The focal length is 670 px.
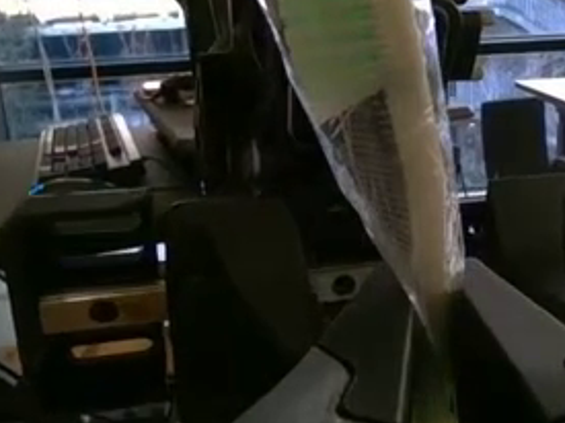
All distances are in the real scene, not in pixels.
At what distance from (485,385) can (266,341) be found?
0.255 feet

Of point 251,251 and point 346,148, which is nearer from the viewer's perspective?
point 346,148

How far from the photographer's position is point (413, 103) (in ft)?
0.275

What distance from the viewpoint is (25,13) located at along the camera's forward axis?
325.1 centimetres

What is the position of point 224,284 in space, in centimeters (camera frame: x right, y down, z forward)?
(-1.2, 1.6, 15.4)

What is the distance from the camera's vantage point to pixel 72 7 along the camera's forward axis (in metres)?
3.233

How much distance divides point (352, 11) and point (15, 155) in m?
1.220

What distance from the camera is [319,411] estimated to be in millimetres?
62

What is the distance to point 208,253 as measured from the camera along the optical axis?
0.156m

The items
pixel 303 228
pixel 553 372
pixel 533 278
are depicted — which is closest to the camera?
pixel 553 372

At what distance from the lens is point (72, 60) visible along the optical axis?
10.859ft

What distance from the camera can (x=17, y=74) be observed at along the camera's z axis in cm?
334.1

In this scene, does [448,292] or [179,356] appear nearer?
[448,292]

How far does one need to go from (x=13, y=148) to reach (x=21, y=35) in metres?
2.288

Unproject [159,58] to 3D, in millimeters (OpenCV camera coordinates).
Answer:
(-581, -741, 3283)

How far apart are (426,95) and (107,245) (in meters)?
0.109

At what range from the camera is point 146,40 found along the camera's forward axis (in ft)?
10.699

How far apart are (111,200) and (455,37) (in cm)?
10.3

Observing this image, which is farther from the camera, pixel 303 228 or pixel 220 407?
pixel 303 228

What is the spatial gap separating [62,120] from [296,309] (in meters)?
3.448

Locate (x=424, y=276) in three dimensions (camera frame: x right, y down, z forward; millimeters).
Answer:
(19, 9, 89)

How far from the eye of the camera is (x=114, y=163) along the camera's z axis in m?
1.001

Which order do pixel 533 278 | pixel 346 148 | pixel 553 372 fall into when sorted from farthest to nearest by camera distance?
pixel 533 278
pixel 346 148
pixel 553 372
